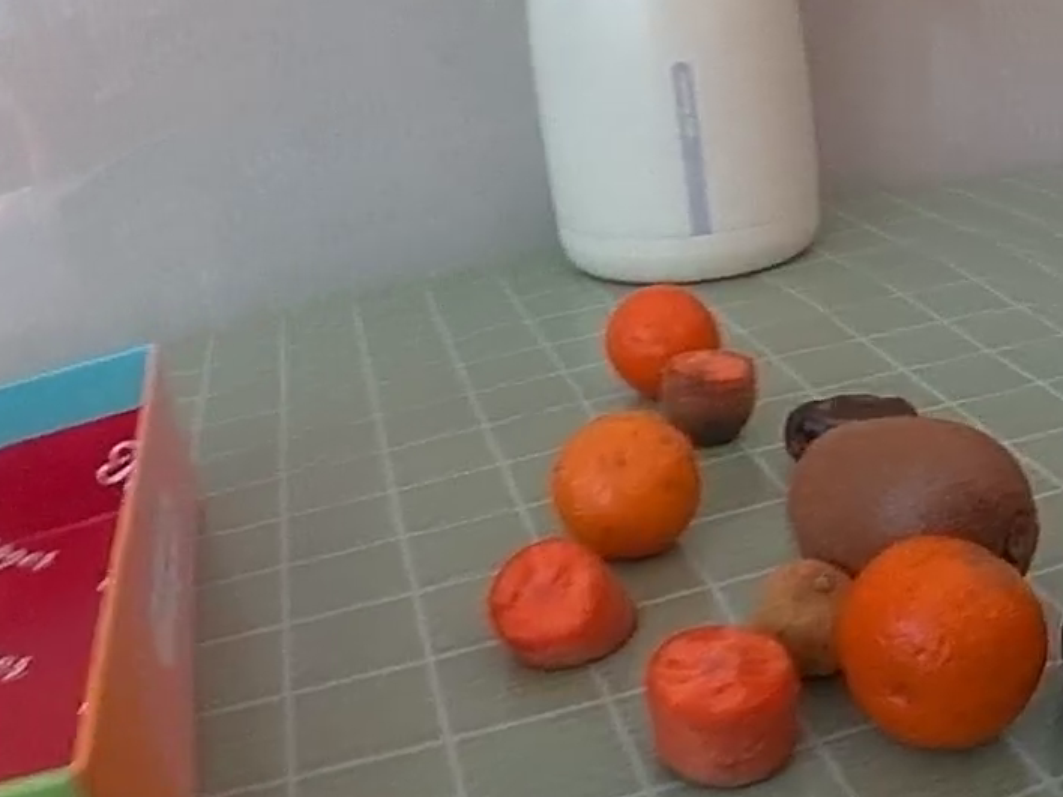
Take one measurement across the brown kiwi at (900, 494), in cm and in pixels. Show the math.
Real size ≈ 5.5 cm
Opposite edges: (788, 495), (1032, 493)
Size in the image = sqrt((1032 - 788)^2 + (495 - 493)^2) = 244 px
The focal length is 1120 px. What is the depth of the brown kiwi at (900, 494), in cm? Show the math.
Depth = focal length * real size / size in the image = 1120 * 5.5 / 244 = 25.2 cm
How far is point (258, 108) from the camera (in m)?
0.534
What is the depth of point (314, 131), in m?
0.545
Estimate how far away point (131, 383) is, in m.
0.352
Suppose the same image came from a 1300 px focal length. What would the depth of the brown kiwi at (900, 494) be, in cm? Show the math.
Depth = focal length * real size / size in the image = 1300 * 5.5 / 244 = 29.3 cm
